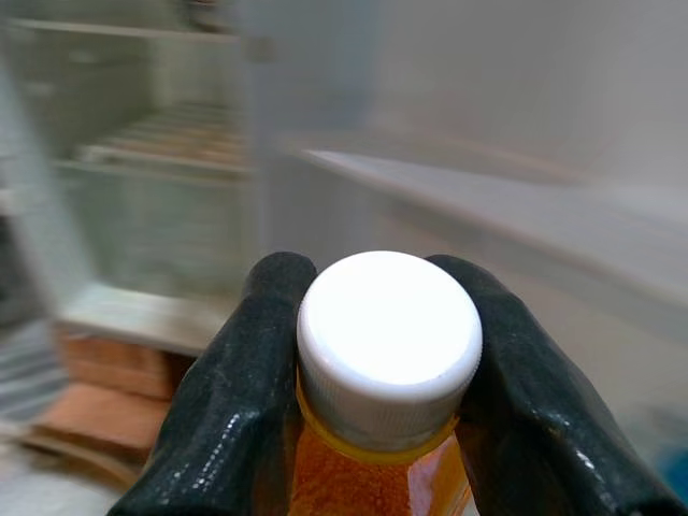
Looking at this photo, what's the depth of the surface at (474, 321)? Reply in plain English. 6.6 cm.
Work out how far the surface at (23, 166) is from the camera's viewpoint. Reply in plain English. 54.8 cm or so.
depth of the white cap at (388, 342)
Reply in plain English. The camera is 6.3 cm from the white cap at (388, 342).
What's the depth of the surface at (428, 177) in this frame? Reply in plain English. 23.0 cm from the camera.
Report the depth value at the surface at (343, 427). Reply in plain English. Depth: 6.7 cm.
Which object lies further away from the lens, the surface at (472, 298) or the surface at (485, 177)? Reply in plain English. Probably the surface at (485, 177).
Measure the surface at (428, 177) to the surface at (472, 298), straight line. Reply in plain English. I get 16.6 cm.
